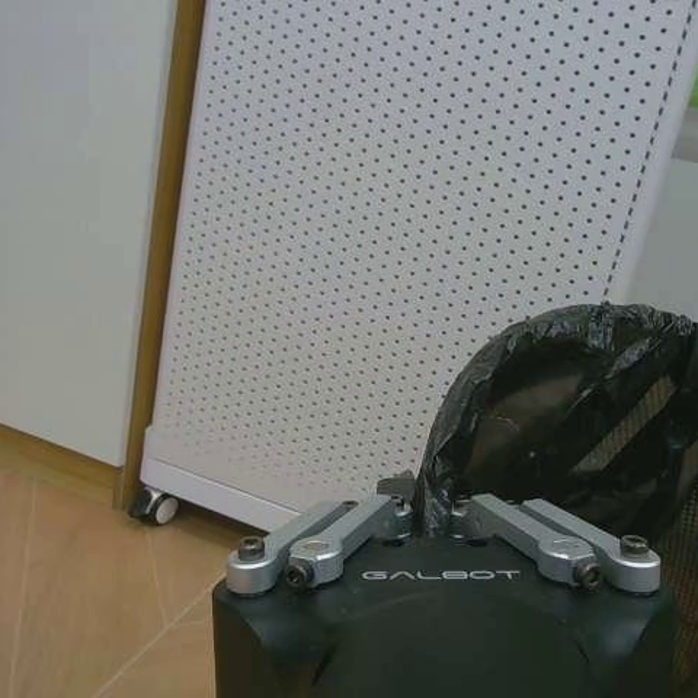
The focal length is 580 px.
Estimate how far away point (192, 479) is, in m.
0.788
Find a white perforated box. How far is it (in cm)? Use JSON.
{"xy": [418, 175], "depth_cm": 62.7}
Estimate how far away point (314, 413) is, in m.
0.715
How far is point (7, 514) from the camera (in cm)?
77.0
